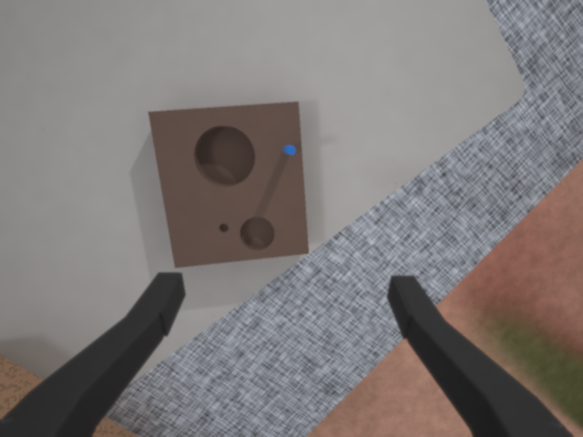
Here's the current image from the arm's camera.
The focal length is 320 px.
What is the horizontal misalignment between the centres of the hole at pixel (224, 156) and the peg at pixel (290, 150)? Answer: ~5.0 cm
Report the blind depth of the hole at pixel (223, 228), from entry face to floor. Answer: ~0.4 cm
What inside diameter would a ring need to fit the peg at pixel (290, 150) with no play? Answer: ~0.7 cm
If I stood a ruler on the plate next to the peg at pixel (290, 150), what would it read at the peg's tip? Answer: ~3.0 cm
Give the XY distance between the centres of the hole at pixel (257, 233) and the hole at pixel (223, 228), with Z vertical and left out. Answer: ~2.8 cm
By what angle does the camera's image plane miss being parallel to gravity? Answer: ~76 deg
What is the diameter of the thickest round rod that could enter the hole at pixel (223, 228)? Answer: ~0.8 cm
